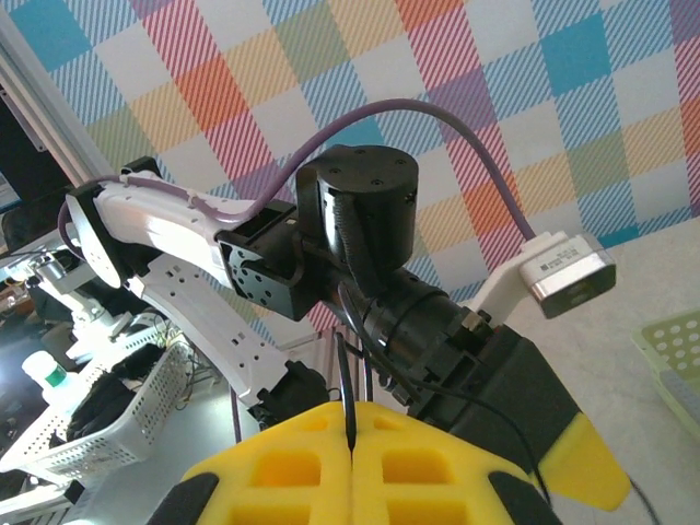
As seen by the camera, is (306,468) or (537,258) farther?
(537,258)

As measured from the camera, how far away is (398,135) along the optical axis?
2.226 ft

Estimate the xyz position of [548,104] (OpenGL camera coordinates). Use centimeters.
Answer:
(31.3, 24.5, -65.6)

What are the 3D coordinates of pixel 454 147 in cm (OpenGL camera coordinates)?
(17.5, 18.7, -68.5)

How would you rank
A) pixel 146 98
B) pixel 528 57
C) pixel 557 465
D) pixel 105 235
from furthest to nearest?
pixel 146 98 > pixel 528 57 > pixel 105 235 > pixel 557 465

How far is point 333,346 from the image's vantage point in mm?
781

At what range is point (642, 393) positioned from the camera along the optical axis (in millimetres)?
452

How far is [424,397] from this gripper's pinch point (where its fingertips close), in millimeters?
118

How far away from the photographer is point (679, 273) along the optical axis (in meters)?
0.576

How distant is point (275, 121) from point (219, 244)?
424mm

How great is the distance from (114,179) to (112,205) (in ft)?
0.132

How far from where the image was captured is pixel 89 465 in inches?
28.31

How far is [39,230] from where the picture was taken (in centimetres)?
82.8

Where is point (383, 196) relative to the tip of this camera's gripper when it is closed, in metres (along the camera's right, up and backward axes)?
(0.018, 0.070, -0.127)

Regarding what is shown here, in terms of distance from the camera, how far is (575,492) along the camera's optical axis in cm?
18.1

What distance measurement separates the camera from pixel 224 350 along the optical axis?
1.526ft

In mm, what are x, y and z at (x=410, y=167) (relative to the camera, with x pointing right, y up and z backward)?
(36, 53, -238)

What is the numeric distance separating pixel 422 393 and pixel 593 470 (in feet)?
0.253

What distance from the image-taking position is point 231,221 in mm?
327

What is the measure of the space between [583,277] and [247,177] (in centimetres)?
59.8

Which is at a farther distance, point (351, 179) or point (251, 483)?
point (351, 179)

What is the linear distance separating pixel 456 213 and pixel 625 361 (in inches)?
13.33

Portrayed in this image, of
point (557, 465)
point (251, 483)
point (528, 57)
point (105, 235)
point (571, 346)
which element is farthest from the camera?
point (528, 57)

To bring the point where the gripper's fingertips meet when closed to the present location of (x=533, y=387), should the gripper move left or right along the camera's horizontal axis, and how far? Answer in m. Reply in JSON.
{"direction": "right", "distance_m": 0.079}

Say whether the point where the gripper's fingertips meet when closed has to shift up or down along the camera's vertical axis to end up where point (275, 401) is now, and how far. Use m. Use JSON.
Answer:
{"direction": "down", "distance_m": 0.116}

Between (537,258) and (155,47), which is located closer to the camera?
(537,258)

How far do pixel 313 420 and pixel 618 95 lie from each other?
763mm
